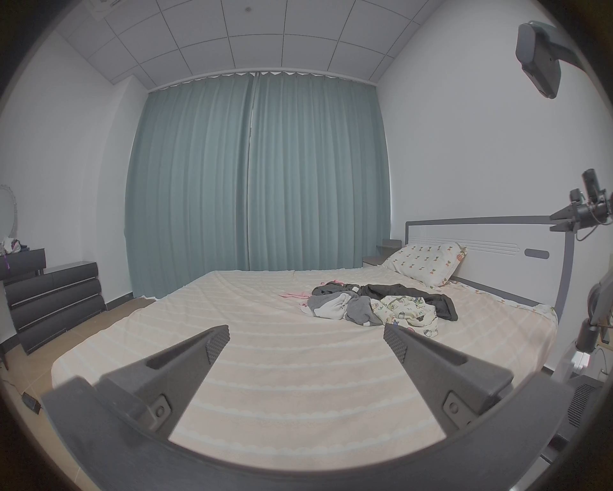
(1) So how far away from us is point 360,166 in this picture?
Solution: about 178.9 cm
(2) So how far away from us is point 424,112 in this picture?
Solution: about 107.7 cm
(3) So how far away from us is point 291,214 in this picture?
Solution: about 172.6 cm
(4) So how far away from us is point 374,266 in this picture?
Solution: about 152.0 cm
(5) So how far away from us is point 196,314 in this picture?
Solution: about 63.9 cm
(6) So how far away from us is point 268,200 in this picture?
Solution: about 167.9 cm
